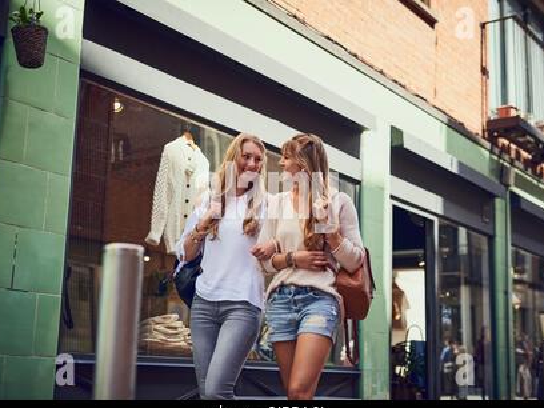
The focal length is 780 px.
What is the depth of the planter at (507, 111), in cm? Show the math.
Edges: (496, 112), (519, 110)
Actual size ≈ 35.3 cm
Size in the image = √((519 - 496)² + (112 - 110)²) = 23 px
Distance from the camera = focal length · actual size / size in the image = 780 · 35.3 / 23 = 1197.1 cm
